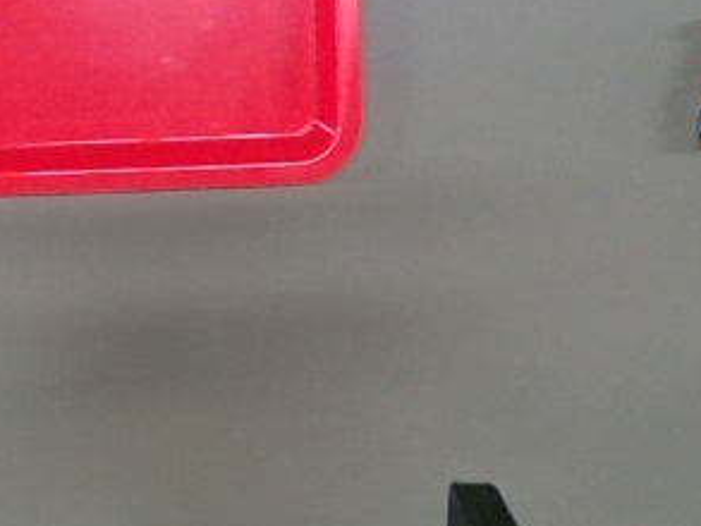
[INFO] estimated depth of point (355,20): 0.523 metres
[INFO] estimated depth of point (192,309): 0.585 metres
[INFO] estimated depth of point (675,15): 0.575 metres
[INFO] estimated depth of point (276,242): 0.580 metres
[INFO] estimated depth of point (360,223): 0.584 metres
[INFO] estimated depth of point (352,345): 0.605 metres
